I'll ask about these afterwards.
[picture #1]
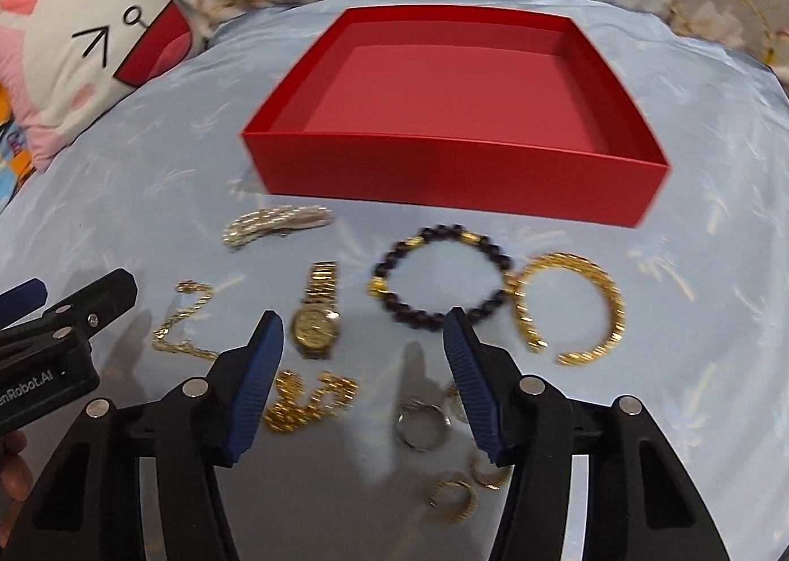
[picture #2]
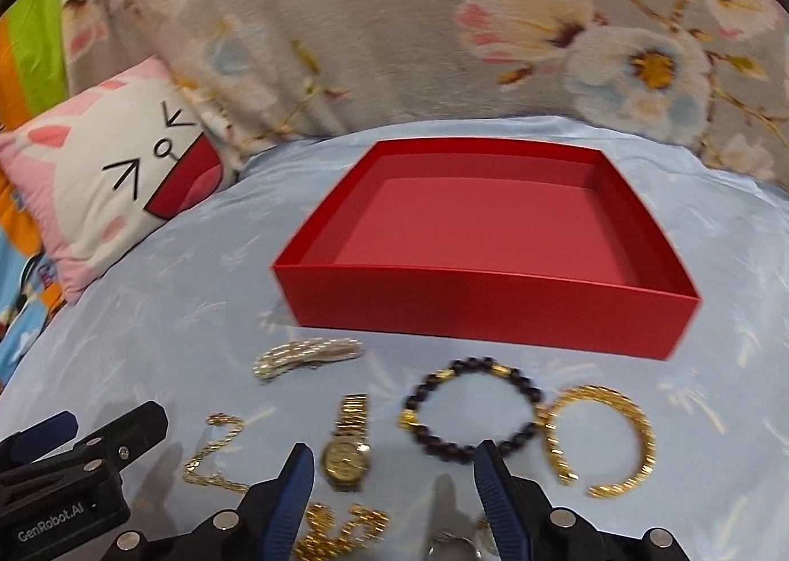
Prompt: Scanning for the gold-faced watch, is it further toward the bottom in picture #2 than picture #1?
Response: Yes

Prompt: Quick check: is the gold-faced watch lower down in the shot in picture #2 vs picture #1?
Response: Yes

